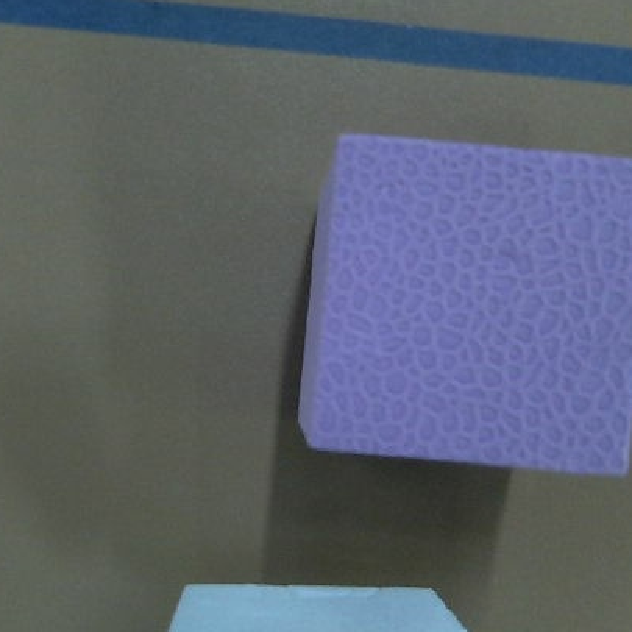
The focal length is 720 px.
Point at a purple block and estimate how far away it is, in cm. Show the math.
Location: (481, 300)
Edges: (462, 462), (491, 146)
Apparent size = √((491 − 462)² + (462 − 146)²) = 317 px
True size ≈ 5.9 cm
Depth = focal length × true size / apparent size = 720 × 5.9 / 317 = 13.4 cm
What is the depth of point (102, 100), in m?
0.20
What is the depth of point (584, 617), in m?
0.20
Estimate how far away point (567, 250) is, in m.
0.14
